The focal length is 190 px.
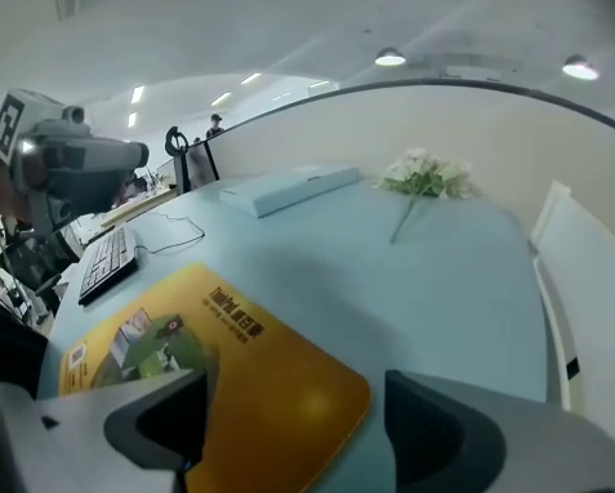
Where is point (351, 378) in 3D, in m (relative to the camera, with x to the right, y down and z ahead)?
(0.031, 0.088, 0.112)

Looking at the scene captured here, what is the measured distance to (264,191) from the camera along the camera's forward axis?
1.317 feet

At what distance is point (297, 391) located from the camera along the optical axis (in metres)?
0.107

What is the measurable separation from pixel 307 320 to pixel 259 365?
5.7 cm

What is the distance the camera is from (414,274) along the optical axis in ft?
0.637

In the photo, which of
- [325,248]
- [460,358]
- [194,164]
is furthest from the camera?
[194,164]

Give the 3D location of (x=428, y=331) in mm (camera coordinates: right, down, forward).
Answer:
(100, 65, 136)

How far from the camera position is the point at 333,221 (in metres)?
0.323

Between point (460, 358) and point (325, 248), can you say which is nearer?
point (460, 358)

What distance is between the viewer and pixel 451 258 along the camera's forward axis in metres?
0.207

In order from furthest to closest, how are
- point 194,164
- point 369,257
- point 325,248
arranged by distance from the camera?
1. point 194,164
2. point 325,248
3. point 369,257

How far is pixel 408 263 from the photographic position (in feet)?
0.688

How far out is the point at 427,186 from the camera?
0.361m

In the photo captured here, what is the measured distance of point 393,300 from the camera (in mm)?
169

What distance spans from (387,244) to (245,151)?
857 mm

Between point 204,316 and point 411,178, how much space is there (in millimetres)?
419

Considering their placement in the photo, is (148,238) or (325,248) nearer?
(325,248)

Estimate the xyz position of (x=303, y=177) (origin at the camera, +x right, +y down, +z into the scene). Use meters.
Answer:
(-0.008, -0.163, 0.455)

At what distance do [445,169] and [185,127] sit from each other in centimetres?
707.5

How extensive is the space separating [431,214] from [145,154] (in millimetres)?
405

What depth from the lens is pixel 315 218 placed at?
1.118 ft

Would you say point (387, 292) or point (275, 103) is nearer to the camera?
point (387, 292)

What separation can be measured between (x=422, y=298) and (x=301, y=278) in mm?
125
